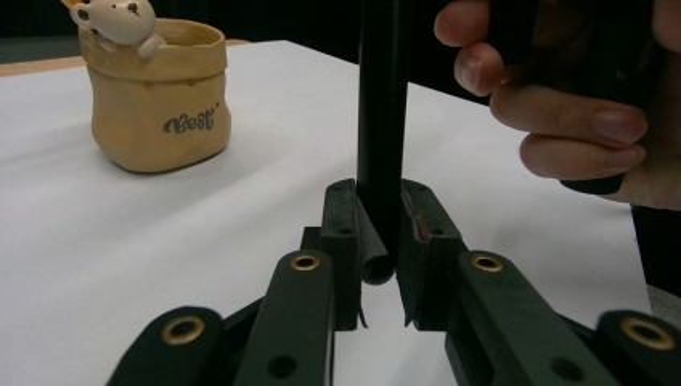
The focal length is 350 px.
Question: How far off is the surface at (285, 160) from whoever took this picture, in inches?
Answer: Roughly 10.3 inches.

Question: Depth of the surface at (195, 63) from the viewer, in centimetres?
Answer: The surface at (195, 63) sits about 20.1 centimetres away.

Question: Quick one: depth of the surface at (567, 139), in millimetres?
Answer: It's 142 millimetres away.

